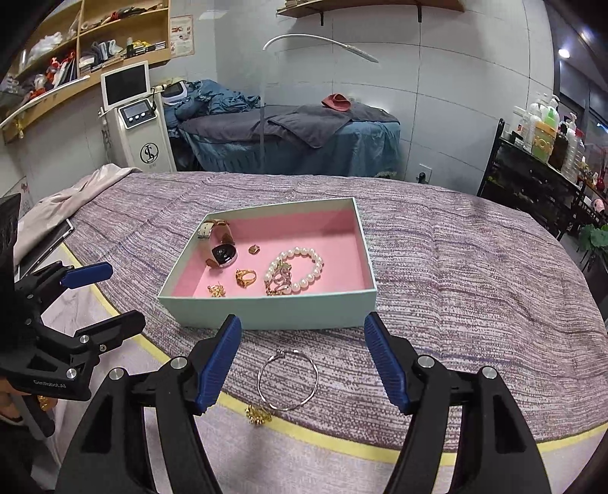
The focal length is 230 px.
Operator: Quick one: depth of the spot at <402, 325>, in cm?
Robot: 18.9 centimetres
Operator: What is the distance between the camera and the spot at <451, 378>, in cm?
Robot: 6.5 centimetres
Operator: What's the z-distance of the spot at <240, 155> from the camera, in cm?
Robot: 107.0 centimetres
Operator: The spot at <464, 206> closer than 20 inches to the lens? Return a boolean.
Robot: true
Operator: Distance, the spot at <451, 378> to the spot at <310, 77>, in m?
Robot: 1.795 metres
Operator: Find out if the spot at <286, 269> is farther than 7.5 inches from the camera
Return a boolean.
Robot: true
